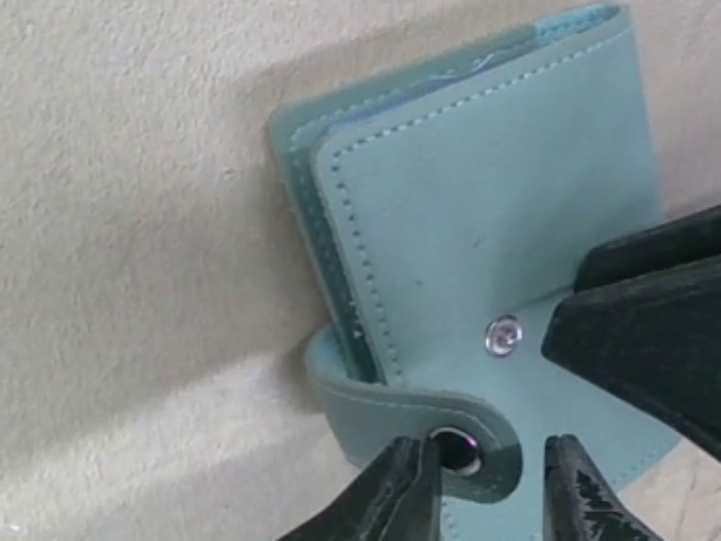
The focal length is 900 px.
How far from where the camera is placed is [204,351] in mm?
171

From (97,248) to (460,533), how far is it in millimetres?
92

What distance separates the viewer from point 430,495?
0.133 meters

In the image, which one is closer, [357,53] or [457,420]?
[457,420]

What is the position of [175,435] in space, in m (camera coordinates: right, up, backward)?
(-0.033, -0.030, -0.174)

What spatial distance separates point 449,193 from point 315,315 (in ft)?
0.118

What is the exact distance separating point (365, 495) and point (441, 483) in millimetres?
36

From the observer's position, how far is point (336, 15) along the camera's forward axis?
0.539 ft

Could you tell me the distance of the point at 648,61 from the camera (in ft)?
0.646

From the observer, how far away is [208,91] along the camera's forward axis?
0.522 ft

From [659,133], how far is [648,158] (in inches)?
0.97

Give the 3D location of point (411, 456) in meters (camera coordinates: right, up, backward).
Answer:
(0.008, -0.026, -0.128)

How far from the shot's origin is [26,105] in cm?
14.9

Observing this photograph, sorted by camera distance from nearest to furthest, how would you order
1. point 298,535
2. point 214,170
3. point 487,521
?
point 298,535, point 214,170, point 487,521

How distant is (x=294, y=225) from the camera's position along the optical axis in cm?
17.2

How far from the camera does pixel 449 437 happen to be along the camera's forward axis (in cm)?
14.6

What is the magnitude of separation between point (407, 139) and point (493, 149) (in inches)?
0.68

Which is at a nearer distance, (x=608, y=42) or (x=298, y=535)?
(x=298, y=535)

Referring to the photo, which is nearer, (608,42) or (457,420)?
(457,420)

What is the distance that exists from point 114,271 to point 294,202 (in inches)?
1.26

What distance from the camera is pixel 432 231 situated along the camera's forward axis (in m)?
0.166

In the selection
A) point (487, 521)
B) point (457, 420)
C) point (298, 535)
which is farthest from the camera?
point (487, 521)

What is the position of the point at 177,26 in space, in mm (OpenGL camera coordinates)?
(-28, 39, -154)
